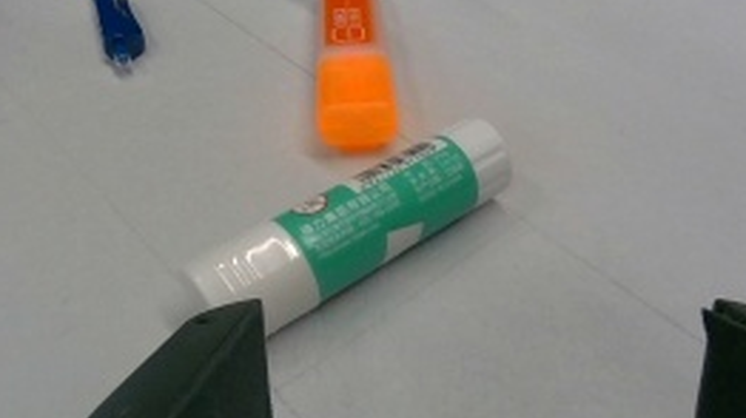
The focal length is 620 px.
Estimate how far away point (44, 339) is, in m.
0.164
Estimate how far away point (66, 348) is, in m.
0.162
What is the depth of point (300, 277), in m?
0.154
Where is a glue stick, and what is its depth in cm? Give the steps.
Position in the image: (351, 220)
Endpoints: (332, 189), (377, 268)
Apparent size = sqrt((377 - 332)^2 + (268 - 189)^2) = 91 px
True size: about 2.4 cm
Distance = focal length * true size / apparent size = 620 * 2.4 / 91 = 16.4 cm
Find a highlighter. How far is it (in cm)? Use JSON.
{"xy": [351, 69], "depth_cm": 21.3}
